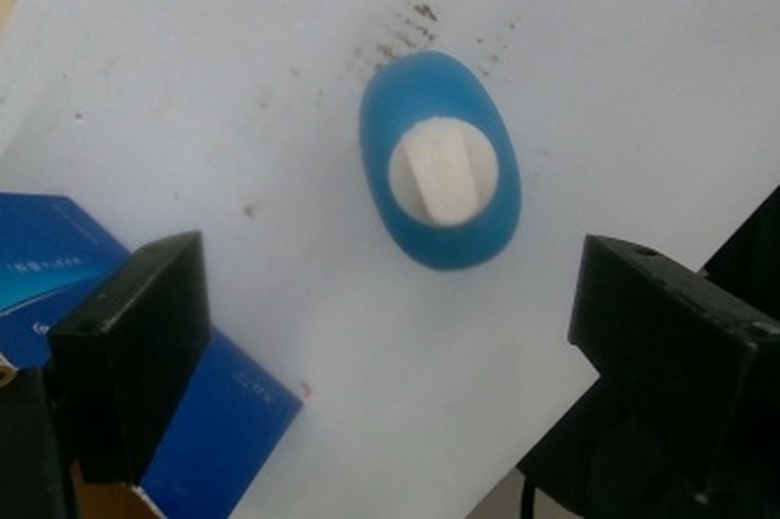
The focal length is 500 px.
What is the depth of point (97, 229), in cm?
37.3
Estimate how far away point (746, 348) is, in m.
0.063
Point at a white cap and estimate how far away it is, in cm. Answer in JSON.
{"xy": [442, 170], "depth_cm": 14.3}
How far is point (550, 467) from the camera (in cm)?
42.6
